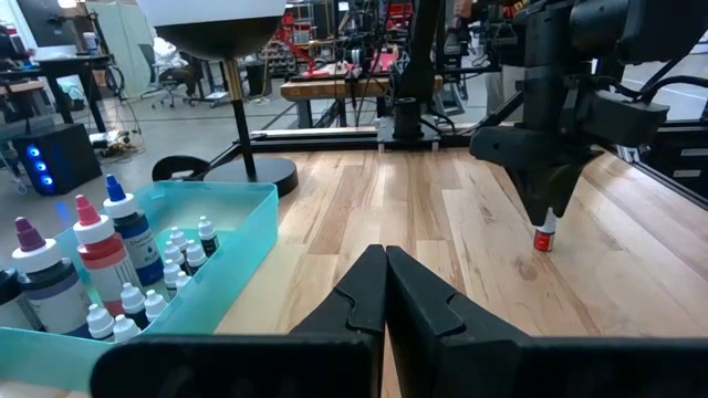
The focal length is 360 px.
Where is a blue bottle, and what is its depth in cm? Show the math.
Position in the image: (128, 219)
Edges: (106, 175), (158, 280)
Size in the image = sqrt((158 - 106)^2 + (280 - 175)^2) = 117 px
Actual size ≈ 12.1 cm
Depth = focal length * actual size / size in the image = 360 * 12.1 / 117 = 37.2 cm
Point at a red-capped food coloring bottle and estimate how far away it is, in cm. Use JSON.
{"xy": [102, 249], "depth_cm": 31.5}
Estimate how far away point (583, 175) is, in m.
0.571
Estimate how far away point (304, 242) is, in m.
0.441
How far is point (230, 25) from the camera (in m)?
0.433
